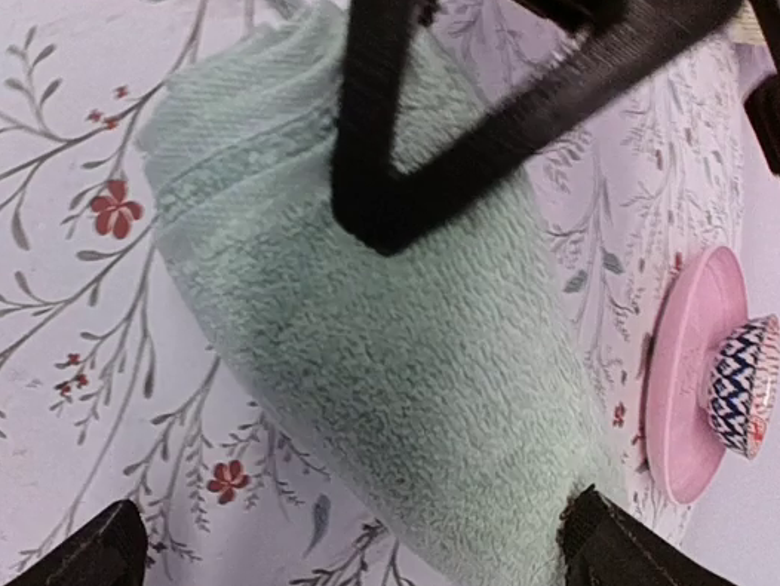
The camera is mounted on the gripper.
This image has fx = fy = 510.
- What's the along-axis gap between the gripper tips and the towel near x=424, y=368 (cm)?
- 1.1 cm
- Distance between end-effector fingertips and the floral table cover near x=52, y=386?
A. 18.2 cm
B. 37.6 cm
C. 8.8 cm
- C
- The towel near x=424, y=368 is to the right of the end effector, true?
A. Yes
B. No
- A
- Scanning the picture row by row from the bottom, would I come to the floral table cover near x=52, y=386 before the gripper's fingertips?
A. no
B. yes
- A
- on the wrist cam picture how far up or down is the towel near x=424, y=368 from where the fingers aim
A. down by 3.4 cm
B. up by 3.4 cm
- B
